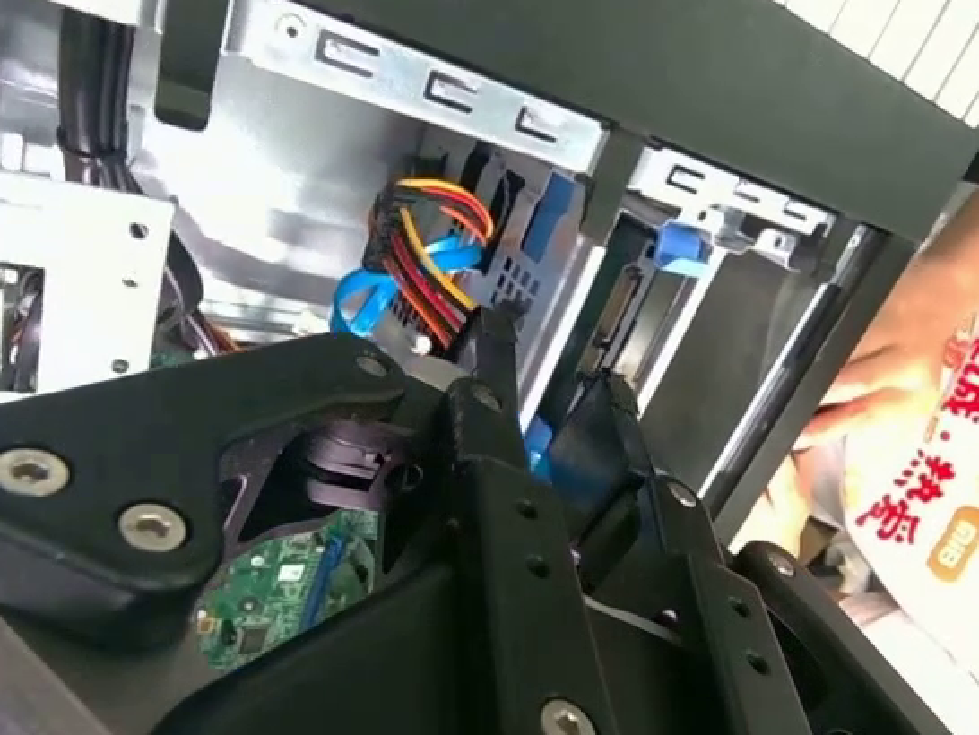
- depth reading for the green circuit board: 41.0 cm
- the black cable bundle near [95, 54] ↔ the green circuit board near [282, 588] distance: 32.5 cm
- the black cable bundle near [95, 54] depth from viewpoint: 13.4 cm
